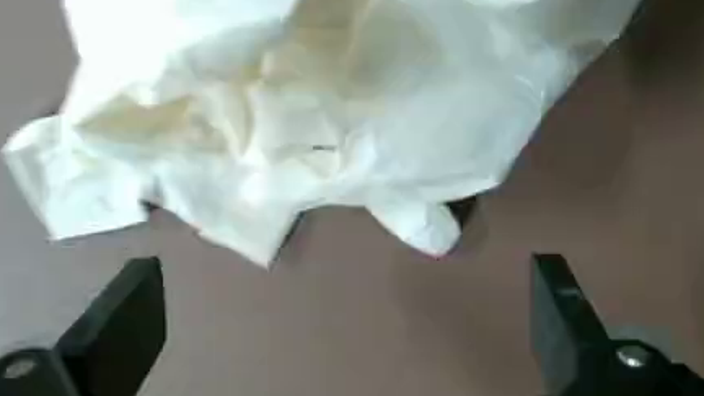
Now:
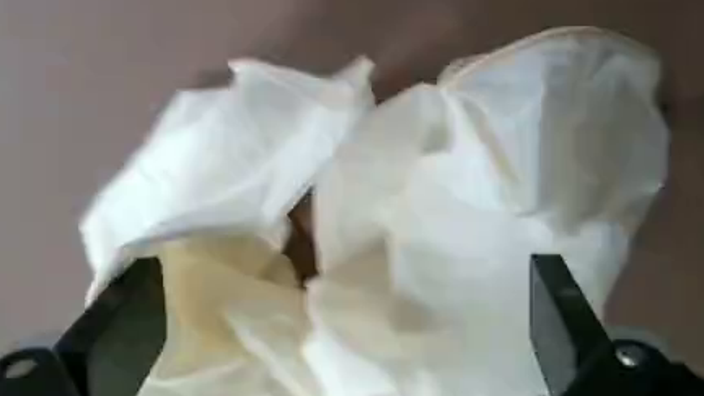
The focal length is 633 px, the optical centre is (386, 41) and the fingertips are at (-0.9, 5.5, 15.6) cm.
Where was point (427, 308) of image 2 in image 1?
[382, 75]
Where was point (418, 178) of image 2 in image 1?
out of view
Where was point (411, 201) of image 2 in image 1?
out of view
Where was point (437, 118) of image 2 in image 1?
out of view
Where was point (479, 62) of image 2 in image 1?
out of view
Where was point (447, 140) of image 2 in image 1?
out of view
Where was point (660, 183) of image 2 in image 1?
[618, 34]
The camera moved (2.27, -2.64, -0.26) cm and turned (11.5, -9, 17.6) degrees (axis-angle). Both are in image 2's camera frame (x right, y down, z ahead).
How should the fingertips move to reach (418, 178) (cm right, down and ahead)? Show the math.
Match in image 1: out of view, so can't triangulate
Estimated depth ~ 16.7 cm
Right of the camera = (x - centre x) * depth / focal length = (418 - 386) * 16.7 / 633 = 0.8 cm
Down from the camera = (y - centre y) * depth / focal length = (178 - 41) * 16.7 / 633 = 3.6 cm
Offset = (right, down, depth) - fingertips = (0.8, 3.6, 16.7) - (-0.9, 5.5, 15.6) = (1.7, -1.9, 1.1) cm
Is that point where the fingertips would close? maybe
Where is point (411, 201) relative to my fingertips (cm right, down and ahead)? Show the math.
Match in image 1: out of view, so can't triangulate
Estimated depth ~ 16.6 cm
Right of the camera = (x - centre x) * depth / focal length = (411 - 386) * 16.6 / 633 = 0.7 cm
Down from the camera = (y - centre y) * depth / focal length = (201 - 41) * 16.6 / 633 = 4.2 cm
Offset = (right, down, depth) - fingertips = (0.7, 4.2, 16.6) - (-0.9, 5.5, 15.6) = (1.6, -1.3, 1.0) cm
Is that point where the fingertips would close? maybe
